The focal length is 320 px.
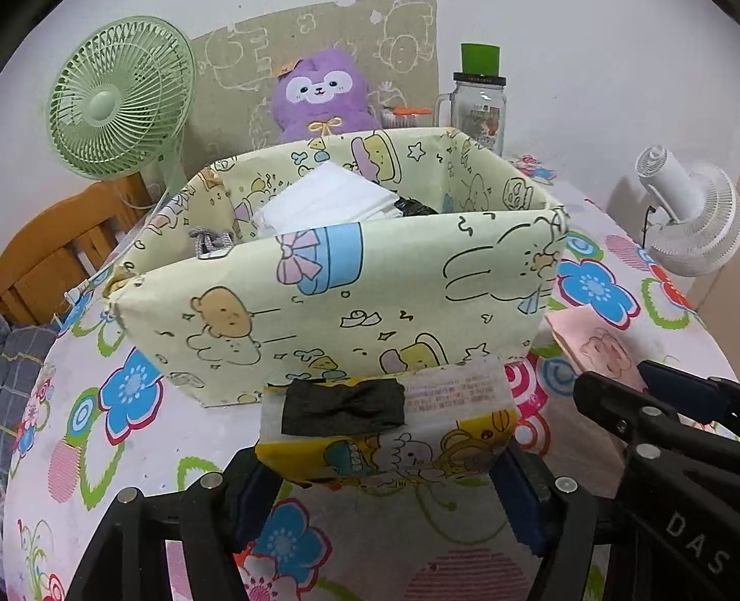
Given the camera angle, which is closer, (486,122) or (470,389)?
(470,389)

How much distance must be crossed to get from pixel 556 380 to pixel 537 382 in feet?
0.041

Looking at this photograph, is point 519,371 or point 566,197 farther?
point 566,197

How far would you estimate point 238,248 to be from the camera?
97mm

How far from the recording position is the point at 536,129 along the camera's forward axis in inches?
18.66

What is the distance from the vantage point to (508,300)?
0.124m

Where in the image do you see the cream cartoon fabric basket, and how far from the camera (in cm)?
(331,306), 11.0 cm

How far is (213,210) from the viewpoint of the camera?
0.205 meters

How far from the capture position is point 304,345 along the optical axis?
12.3 cm

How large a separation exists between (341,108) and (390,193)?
0.282 metres

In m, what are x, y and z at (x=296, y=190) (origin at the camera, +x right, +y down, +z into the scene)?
(-0.048, -0.072, 0.192)

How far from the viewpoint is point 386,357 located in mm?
138

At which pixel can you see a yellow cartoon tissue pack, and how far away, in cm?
[388,429], 7.3 cm

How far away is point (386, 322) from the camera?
12.2cm

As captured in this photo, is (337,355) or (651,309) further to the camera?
(651,309)

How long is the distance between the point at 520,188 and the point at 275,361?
0.444 ft

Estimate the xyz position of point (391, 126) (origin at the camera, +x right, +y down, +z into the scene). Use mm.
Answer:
(28, -256, 408)

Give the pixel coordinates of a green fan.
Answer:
(120, 97)

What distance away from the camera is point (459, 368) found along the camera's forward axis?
83mm

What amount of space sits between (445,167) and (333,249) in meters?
0.167
